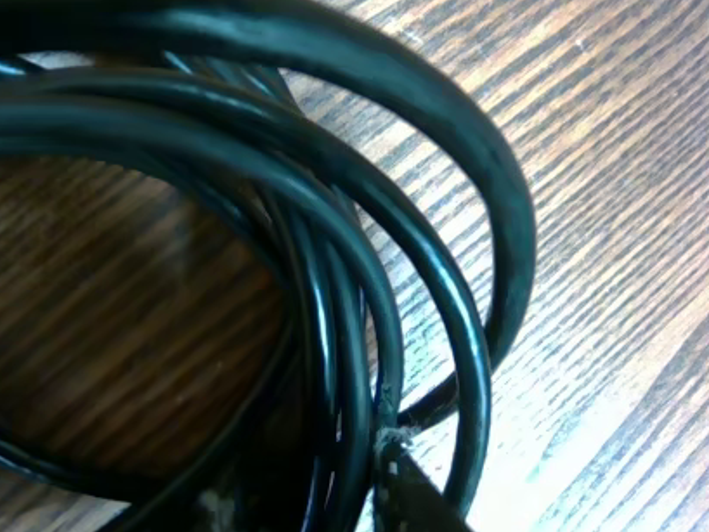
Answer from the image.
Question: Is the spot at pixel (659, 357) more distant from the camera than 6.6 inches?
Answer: No.

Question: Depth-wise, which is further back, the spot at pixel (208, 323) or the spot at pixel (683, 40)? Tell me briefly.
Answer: the spot at pixel (683, 40)

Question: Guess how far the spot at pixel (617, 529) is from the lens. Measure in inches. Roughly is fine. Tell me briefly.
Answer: Around 6 inches.

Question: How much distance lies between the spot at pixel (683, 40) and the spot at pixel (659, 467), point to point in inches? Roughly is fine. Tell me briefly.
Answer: Roughly 4 inches in a straight line.

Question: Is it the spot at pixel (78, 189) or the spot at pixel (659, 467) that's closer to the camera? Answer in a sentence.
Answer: It's the spot at pixel (78, 189).

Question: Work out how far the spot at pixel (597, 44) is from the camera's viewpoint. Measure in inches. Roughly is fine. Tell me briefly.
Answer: Estimated at 4 inches.

